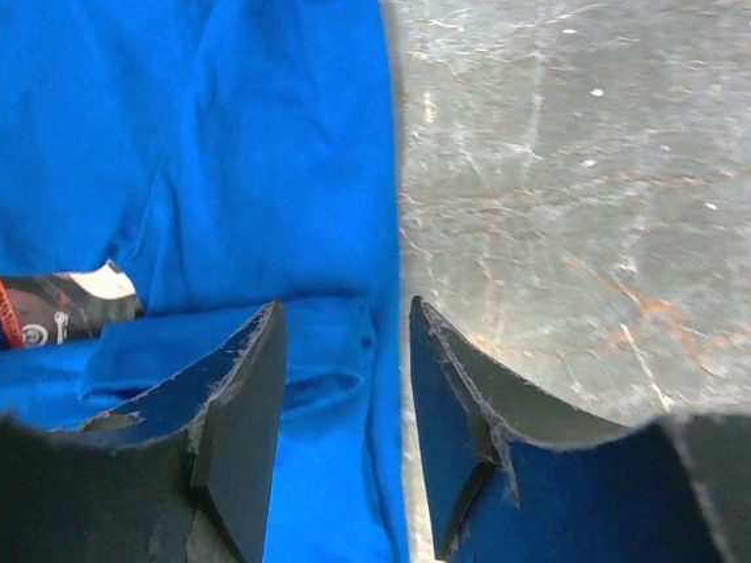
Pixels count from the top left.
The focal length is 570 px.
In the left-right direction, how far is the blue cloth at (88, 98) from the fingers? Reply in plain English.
Something like 4.0 in left.
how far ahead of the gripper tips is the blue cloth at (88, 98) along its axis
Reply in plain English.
That'd be 4.1 in.
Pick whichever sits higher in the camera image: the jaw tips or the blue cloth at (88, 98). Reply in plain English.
In the camera image, the blue cloth at (88, 98) appears higher than the jaw tips.
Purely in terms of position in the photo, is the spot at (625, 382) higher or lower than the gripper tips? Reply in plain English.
In the photo, the spot at (625, 382) appears lower than the gripper tips.
